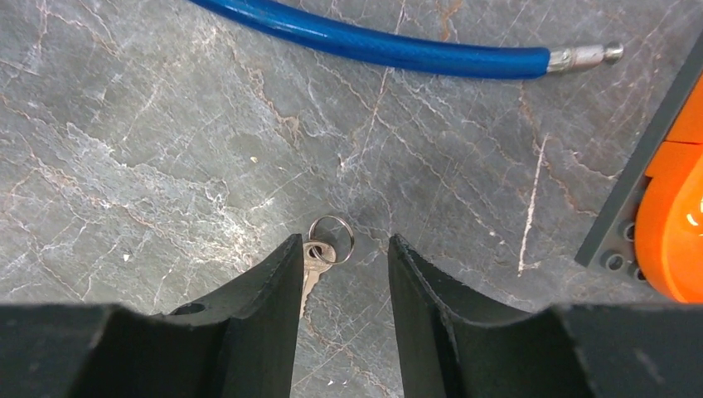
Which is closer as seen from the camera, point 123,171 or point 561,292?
point 123,171

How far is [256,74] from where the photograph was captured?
14.6 centimetres

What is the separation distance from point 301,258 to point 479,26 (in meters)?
0.12

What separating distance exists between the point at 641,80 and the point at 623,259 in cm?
7.9

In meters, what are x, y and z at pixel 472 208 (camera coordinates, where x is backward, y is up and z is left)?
(-0.166, -0.004, -0.057)

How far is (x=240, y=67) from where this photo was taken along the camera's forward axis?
0.476 feet

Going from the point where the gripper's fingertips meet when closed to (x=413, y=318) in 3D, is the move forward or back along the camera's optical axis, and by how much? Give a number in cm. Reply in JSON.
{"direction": "back", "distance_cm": 6.4}

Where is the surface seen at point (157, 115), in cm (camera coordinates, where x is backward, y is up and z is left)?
(-14.8, 3.5, 8.0)

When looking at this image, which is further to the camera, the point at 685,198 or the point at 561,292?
the point at 561,292

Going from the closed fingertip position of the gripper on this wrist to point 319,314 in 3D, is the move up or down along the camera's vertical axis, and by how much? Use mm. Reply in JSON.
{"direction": "down", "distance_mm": 39}

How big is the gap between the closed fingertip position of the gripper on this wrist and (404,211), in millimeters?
33

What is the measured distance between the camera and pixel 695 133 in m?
0.14

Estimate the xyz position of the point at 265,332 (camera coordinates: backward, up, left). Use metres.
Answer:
(-0.075, -0.028, 0.018)

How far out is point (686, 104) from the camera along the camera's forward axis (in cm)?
14.9

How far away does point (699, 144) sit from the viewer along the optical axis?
0.14 m

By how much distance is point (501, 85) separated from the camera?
0.15 meters

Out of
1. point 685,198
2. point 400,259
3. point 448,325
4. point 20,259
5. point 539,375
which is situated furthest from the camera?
point 20,259

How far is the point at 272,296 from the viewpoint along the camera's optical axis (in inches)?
3.31

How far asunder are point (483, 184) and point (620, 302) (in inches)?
3.98

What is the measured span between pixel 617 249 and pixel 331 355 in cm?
14.6

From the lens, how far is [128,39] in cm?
14.0

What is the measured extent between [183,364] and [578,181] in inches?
6.96

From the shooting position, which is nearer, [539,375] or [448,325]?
[539,375]

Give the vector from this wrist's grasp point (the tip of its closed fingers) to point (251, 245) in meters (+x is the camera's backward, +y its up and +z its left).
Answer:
(-0.015, -0.004, 0.044)

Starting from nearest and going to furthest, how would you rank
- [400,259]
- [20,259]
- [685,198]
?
[400,259], [685,198], [20,259]

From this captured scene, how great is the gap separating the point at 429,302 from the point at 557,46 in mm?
131

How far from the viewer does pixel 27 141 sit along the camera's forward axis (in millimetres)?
148
